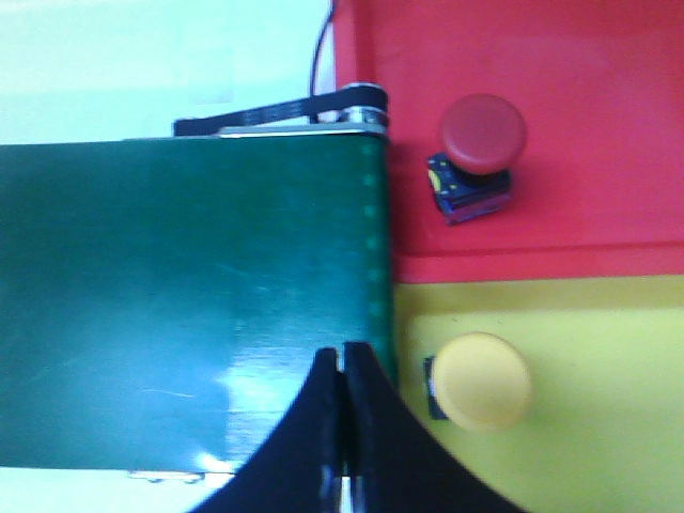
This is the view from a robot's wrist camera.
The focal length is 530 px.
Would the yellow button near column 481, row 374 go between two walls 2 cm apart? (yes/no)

No.

